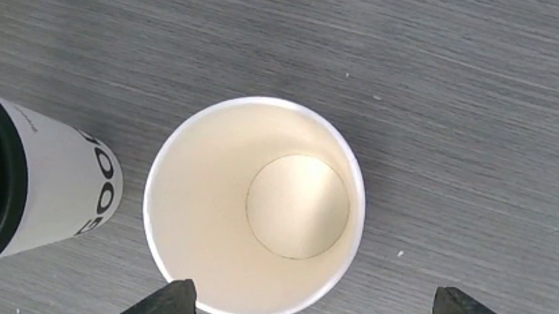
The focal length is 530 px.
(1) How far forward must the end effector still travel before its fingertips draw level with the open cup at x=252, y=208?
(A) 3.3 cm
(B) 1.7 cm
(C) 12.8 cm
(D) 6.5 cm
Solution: (C) 12.8 cm
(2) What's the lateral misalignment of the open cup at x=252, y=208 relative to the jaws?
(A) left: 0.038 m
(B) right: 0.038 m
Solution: (A) left: 0.038 m
